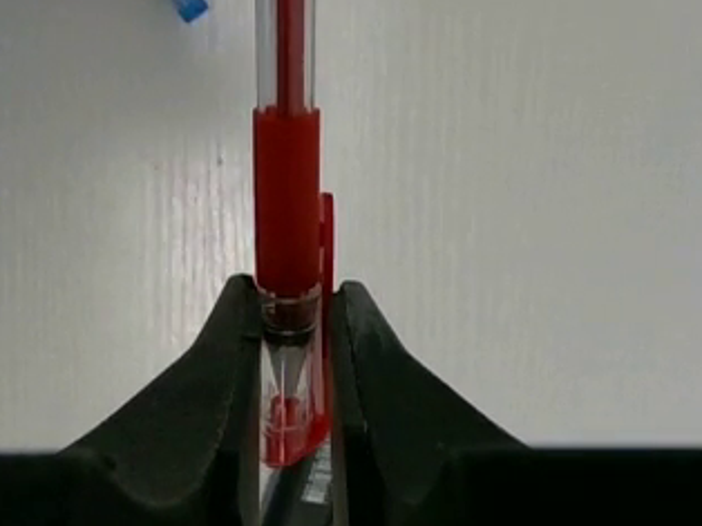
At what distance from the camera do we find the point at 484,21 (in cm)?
29.8

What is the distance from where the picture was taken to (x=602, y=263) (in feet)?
1.118

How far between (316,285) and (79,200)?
0.171 m

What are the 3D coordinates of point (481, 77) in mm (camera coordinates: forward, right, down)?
(305, 46, -65)

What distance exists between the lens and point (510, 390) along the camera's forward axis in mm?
350

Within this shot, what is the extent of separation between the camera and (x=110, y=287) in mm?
299

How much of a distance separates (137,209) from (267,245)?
0.168 metres

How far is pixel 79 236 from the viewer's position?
11.46 inches

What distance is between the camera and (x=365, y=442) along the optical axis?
8.5 cm

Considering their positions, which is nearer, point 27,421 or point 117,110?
point 117,110

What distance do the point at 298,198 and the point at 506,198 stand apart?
0.201 m

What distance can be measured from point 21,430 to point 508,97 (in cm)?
20.7

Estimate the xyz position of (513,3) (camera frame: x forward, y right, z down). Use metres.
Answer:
(0.299, 0.056, -0.090)

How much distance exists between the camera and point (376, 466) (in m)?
0.077

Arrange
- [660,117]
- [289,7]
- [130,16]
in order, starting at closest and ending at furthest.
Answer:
[289,7], [130,16], [660,117]

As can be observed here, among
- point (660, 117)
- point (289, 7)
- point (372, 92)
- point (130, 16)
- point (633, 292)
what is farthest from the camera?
point (633, 292)

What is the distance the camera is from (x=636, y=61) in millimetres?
317

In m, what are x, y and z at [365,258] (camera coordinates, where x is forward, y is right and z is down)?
(0.318, 0.005, -0.002)

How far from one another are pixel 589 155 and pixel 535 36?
0.163ft

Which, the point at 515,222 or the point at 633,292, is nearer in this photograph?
the point at 515,222

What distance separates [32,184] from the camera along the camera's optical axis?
0.924 ft

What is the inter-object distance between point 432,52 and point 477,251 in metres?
0.076

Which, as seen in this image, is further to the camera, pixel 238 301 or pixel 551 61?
pixel 551 61
